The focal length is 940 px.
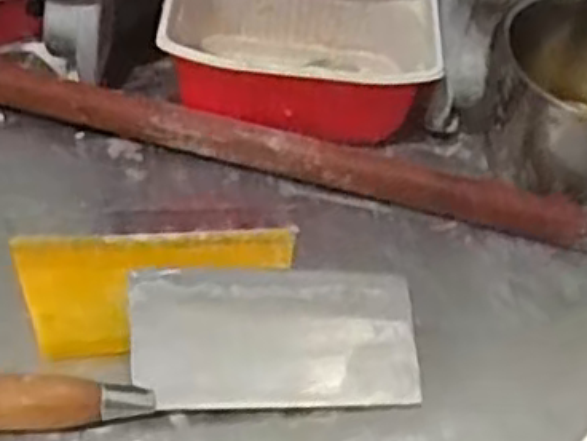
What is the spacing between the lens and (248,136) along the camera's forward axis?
699mm

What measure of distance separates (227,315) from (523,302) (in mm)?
210

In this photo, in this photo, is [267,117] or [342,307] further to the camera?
[267,117]

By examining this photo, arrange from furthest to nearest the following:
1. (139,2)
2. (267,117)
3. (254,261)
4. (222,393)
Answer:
(139,2), (267,117), (254,261), (222,393)

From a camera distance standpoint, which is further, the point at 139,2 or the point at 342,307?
the point at 139,2

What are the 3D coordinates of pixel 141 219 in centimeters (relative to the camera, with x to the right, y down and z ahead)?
(-10.9, -0.1, 67.7)

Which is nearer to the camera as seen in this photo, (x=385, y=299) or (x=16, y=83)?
(x=385, y=299)

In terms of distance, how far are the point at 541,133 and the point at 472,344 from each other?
16.5 centimetres

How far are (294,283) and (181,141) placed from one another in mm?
154

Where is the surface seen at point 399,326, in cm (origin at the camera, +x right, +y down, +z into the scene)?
(6.8, 6.8, 60.7)

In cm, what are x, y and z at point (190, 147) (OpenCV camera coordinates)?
(-7.6, -5.3, 69.7)

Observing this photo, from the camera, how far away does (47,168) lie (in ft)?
2.302

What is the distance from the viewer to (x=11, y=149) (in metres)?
0.714

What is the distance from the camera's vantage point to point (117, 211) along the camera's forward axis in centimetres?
67.7

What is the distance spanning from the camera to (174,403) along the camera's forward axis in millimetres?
564

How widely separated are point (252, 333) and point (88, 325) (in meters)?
0.104

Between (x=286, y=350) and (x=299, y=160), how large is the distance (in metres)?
0.170

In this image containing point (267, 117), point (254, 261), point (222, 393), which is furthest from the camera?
point (267, 117)

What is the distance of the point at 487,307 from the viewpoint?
0.646 m

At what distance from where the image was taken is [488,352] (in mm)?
618

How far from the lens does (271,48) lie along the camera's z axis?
31.34 inches

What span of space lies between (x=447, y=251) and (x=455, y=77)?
0.432 feet

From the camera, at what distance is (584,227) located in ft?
2.217
